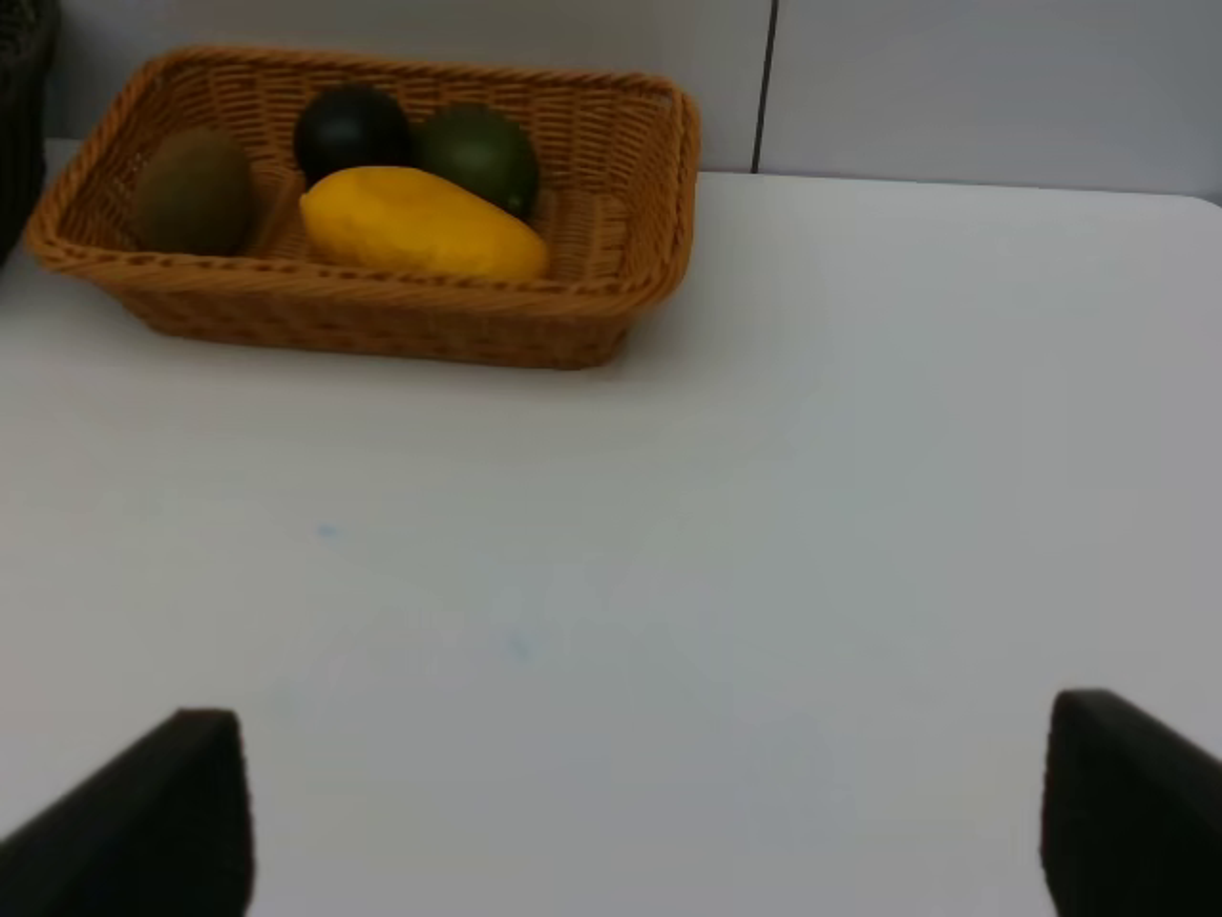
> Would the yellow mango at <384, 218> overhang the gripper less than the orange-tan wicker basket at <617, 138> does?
Yes
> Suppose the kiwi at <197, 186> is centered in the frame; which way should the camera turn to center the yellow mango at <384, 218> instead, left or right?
Right
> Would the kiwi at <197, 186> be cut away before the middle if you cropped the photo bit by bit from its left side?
Yes
